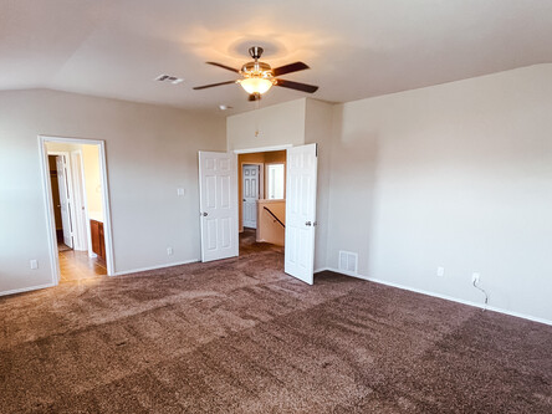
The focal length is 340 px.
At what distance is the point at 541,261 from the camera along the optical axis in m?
3.78

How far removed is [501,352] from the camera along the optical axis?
3093mm

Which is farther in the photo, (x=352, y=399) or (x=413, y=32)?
(x=413, y=32)

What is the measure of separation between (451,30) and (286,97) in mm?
2531

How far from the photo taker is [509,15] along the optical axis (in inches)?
104

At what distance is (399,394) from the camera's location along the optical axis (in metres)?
2.42

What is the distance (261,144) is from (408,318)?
3555 millimetres

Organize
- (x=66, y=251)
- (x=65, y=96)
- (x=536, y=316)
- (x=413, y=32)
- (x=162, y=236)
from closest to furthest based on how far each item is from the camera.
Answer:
(x=413, y=32), (x=536, y=316), (x=65, y=96), (x=162, y=236), (x=66, y=251)

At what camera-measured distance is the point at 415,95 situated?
469 cm

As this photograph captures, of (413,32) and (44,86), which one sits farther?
(44,86)

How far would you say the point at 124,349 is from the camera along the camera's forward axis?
116 inches

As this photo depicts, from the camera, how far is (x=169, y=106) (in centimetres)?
564

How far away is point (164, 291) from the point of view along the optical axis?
4549 mm

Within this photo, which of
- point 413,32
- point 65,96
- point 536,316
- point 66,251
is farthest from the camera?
point 66,251

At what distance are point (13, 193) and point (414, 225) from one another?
537 centimetres

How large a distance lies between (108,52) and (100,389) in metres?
2.91

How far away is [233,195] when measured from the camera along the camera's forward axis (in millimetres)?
6632

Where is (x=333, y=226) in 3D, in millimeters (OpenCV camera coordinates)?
(938, 357, 5646)

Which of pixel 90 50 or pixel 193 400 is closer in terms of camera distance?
pixel 193 400

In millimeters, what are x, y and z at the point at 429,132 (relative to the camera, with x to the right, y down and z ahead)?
(1955, -923, 4598)

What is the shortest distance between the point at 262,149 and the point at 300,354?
380 cm

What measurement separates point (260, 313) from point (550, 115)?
3.69 m

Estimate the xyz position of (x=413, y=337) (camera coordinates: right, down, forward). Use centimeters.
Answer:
(136, 131, 334)
